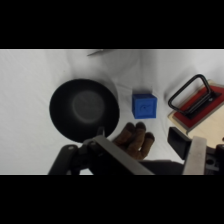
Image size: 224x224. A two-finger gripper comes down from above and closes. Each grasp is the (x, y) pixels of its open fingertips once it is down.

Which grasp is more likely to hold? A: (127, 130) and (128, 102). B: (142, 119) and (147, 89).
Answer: B

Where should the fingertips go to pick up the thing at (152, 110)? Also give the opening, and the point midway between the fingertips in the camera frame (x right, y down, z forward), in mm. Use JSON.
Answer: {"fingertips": [[132, 117], [153, 92]], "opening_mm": 90, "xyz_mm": [84, -23, 335]}

